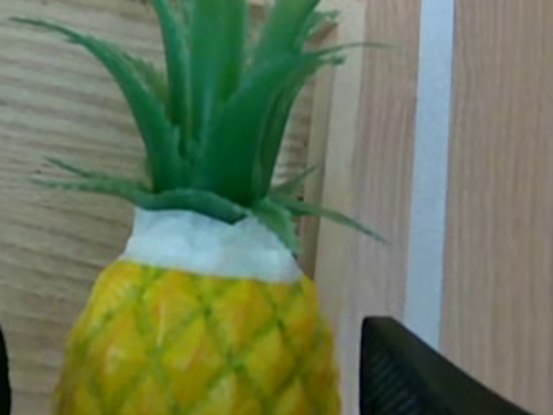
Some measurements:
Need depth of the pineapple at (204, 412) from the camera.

10.8 cm

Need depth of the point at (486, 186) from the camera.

20.5 cm

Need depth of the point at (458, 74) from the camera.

20.8 cm

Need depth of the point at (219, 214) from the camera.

12.0 cm

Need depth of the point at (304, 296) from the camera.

12.7 cm

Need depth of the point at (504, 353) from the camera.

20.0 cm

